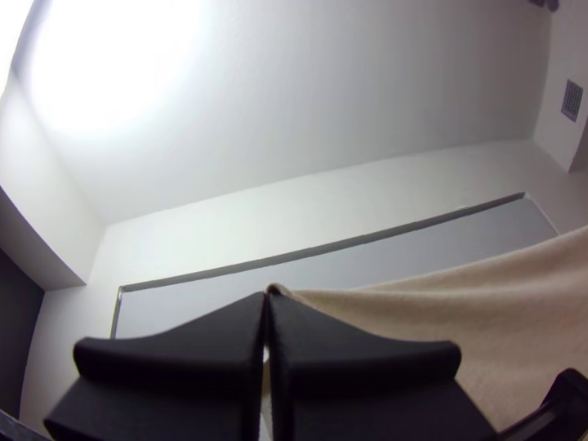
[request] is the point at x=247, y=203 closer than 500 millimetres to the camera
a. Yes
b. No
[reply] b.
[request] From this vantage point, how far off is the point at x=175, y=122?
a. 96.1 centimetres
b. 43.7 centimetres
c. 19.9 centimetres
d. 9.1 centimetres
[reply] a.
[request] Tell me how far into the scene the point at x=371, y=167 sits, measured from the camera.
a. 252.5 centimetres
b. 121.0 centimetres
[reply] b.
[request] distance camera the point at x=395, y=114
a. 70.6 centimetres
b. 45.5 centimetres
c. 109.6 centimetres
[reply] c.
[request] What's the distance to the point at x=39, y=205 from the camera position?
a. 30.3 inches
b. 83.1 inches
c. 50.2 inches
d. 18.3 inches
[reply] a.
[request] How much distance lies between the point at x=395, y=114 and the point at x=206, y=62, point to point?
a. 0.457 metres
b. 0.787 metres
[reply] b.
